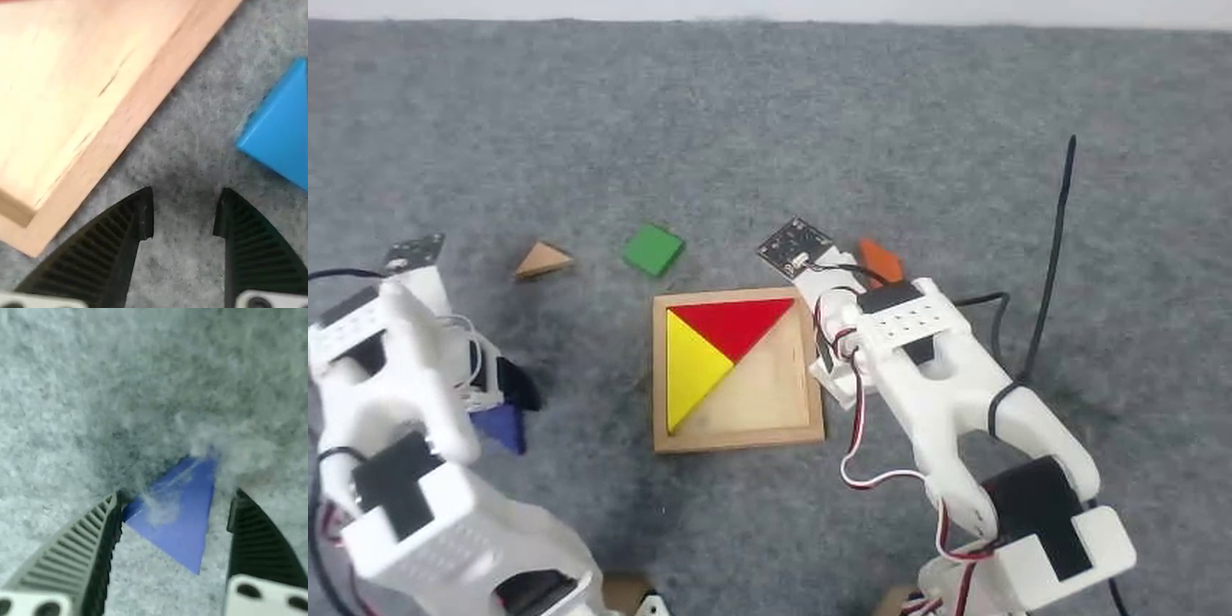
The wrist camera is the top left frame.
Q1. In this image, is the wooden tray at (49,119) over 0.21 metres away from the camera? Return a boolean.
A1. False

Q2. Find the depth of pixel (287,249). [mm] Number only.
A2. 88

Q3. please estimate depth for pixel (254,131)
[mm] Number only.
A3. 103

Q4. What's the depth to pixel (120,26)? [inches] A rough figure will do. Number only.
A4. 4

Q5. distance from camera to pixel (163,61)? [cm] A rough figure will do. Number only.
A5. 10

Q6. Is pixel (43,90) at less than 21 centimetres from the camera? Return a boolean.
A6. True

